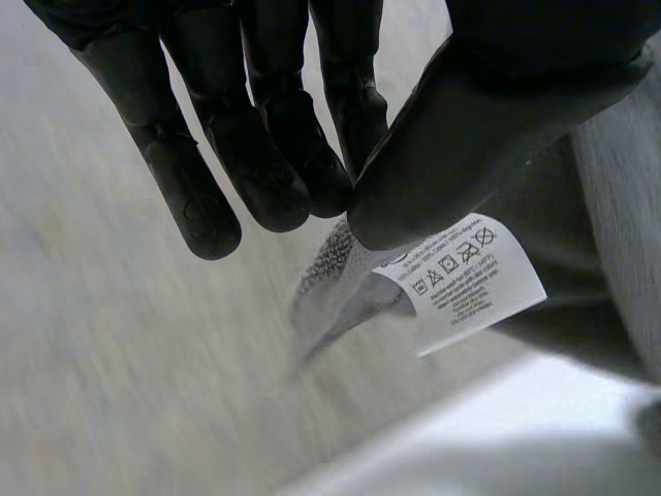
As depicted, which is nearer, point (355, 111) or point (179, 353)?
point (355, 111)

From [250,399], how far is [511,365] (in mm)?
482

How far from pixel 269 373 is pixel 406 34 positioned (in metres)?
0.69

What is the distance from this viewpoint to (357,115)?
135 mm

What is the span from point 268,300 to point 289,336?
6.0 centimetres

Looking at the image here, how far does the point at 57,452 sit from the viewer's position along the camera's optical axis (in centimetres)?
43.3

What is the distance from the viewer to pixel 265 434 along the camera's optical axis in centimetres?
52.8

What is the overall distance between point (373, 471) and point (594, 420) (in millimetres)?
273

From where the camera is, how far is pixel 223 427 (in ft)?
1.67

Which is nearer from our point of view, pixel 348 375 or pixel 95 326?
pixel 95 326

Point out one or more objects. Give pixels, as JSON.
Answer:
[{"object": "small white fabric care label", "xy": [470, 281]}, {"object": "grey terry towel", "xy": [609, 196]}]

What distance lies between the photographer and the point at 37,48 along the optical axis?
514 mm

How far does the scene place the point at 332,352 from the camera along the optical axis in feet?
1.95

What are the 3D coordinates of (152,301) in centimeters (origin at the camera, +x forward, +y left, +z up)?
(50.5, 22.4, -6.2)

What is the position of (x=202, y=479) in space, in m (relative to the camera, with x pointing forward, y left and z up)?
(0.485, 0.155, -0.276)

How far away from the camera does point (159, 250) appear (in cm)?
52.1

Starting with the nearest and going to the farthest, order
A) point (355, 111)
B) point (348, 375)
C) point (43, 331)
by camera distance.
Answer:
1. point (355, 111)
2. point (43, 331)
3. point (348, 375)

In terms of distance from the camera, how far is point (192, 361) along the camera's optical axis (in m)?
0.51
